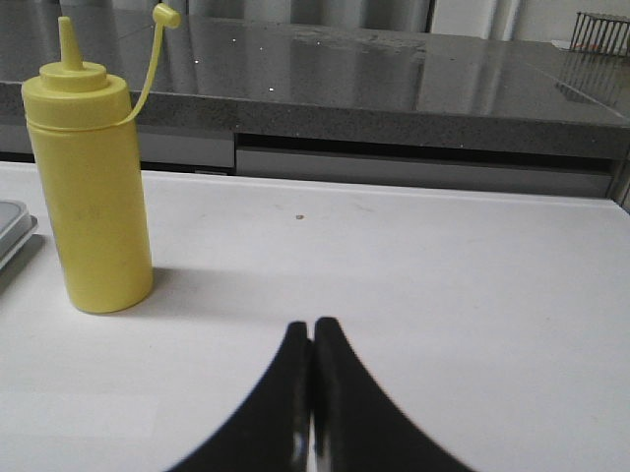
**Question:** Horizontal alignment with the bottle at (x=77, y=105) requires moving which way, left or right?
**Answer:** left

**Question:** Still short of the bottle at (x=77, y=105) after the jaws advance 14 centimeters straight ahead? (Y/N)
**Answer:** Y

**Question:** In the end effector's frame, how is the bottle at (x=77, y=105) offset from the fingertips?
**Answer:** 14.2 centimeters to the left; 3.6 centimeters up; 19.4 centimeters forward

